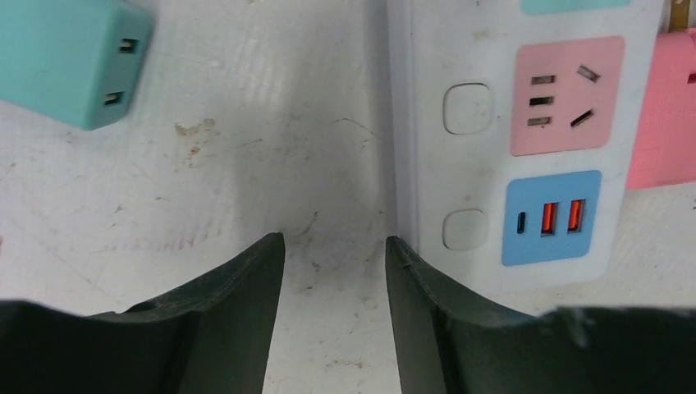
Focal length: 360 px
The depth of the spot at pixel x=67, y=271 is 15.2 centimetres.
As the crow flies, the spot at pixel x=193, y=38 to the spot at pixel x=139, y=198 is 6.6 centimetres.
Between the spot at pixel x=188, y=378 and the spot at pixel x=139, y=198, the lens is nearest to the spot at pixel x=188, y=378.
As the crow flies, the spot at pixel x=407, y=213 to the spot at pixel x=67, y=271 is 14.7 centimetres.
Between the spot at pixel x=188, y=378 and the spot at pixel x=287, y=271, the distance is 9.7 centimetres.
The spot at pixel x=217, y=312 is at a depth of 7.5 centimetres.
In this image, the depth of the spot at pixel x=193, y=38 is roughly 12.3 centimetres.
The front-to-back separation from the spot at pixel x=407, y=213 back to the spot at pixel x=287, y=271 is 3.1 centimetres.
